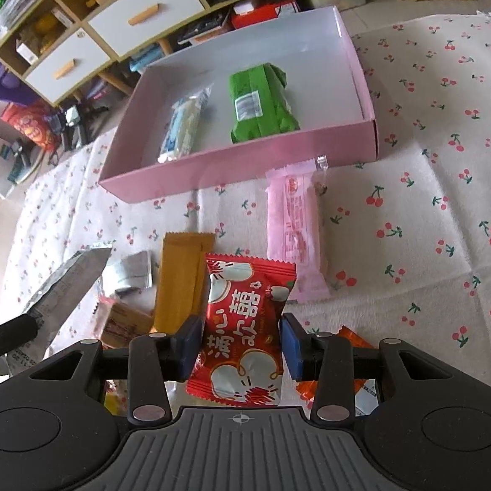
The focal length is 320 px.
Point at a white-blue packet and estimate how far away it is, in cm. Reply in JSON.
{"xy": [184, 126], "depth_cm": 28.5}
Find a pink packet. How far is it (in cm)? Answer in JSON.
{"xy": [296, 229], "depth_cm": 19.5}
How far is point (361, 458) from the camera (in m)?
0.042
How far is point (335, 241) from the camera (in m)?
0.207
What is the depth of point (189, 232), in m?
0.246
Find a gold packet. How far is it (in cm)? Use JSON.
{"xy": [182, 280], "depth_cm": 22.8}
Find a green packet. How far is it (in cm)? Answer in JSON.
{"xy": [260, 103], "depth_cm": 22.5}
